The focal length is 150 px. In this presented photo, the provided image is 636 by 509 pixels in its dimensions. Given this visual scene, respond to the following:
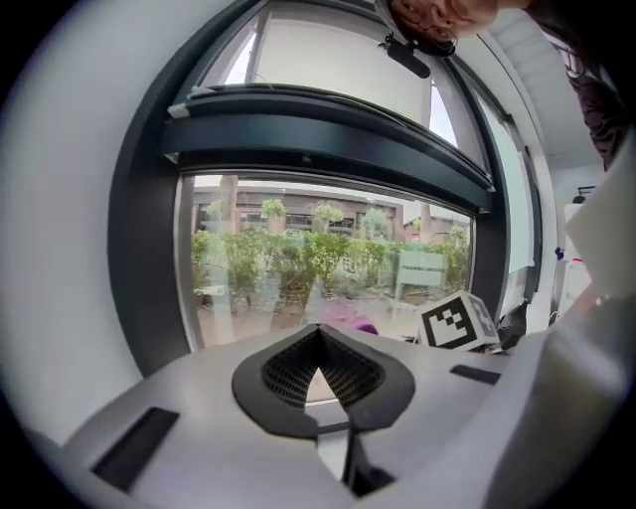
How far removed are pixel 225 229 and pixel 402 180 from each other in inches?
14.66

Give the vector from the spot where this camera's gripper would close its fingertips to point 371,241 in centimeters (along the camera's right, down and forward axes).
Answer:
(11.9, -8.0, 23.2)

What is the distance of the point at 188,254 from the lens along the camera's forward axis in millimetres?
247

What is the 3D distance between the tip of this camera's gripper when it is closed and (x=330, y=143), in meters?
0.231

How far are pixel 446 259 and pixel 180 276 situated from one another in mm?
695

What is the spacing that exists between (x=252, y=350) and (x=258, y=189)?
0.282 meters

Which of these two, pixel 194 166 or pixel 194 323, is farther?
pixel 194 323

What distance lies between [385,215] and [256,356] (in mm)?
365

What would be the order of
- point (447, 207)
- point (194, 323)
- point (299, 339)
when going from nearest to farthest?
point (299, 339) → point (194, 323) → point (447, 207)

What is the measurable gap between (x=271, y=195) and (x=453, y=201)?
45.9 cm

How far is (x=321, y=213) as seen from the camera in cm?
30.9

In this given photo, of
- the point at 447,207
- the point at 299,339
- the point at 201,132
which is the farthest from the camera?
the point at 447,207

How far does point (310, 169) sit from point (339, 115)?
10.2 centimetres

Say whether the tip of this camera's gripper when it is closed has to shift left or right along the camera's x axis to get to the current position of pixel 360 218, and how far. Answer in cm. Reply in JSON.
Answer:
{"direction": "right", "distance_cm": 9.0}

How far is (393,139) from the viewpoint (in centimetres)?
21.3

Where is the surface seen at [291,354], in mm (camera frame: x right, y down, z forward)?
(-14, 57, 74)

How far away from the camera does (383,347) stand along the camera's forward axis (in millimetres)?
69

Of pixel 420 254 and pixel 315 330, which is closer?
pixel 315 330

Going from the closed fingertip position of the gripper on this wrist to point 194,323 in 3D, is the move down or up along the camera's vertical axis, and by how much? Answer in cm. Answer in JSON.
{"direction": "down", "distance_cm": 10.4}

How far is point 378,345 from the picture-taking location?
0.072m

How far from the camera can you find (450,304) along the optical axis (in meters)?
0.127

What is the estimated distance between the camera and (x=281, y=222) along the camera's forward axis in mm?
296

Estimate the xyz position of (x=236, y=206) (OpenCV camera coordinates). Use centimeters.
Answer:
(-16.1, -9.2, 26.9)

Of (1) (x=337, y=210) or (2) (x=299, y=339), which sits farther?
(1) (x=337, y=210)

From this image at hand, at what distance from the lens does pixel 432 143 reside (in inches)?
8.44

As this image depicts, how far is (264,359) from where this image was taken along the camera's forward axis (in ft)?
0.198

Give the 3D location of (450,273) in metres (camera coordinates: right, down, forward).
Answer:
(0.441, 0.071, 0.398)
